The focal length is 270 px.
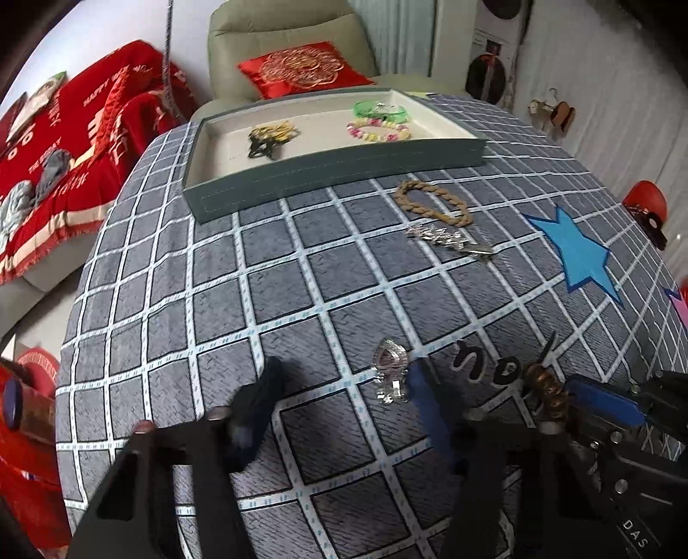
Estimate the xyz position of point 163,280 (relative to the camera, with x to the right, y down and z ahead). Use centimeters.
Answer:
(-13.2, -1.0, 15.7)

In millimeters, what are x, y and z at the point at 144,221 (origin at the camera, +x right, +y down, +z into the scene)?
(-198, -71, 197)

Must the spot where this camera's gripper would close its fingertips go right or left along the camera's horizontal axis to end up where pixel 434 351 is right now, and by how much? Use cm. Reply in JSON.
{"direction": "right", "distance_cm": 4.6}

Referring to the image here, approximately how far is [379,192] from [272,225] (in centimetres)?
9.0

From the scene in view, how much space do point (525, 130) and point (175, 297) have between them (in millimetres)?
621

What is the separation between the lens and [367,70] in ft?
3.13

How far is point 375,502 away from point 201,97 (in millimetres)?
1776

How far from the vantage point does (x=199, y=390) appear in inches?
4.63

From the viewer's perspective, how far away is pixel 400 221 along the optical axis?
186 mm

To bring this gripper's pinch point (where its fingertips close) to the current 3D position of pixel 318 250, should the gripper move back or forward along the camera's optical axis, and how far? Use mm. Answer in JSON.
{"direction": "forward", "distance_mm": 38}

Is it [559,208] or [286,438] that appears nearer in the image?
[286,438]

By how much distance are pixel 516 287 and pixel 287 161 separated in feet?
0.60

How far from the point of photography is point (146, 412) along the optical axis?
10.7 cm

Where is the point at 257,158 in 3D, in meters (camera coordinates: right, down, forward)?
(-0.092, -0.140, 0.237)

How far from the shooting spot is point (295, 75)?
0.67m

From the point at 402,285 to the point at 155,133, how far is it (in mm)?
909

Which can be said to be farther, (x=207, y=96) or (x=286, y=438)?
(x=207, y=96)

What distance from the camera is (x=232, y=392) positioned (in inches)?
4.65

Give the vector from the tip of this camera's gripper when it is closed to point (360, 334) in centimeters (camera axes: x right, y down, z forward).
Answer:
(0.7, -1.4, 0.6)

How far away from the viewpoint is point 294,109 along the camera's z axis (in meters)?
0.30

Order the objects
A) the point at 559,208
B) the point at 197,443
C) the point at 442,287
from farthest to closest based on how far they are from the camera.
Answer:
the point at 559,208 > the point at 442,287 > the point at 197,443

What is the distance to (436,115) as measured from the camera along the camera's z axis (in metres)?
0.27

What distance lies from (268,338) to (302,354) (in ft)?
0.07

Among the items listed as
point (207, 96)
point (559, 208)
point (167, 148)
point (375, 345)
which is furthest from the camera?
point (207, 96)

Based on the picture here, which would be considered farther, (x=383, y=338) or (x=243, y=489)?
(x=383, y=338)

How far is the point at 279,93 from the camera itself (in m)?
0.68

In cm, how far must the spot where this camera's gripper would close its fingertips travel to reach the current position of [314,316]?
3.1
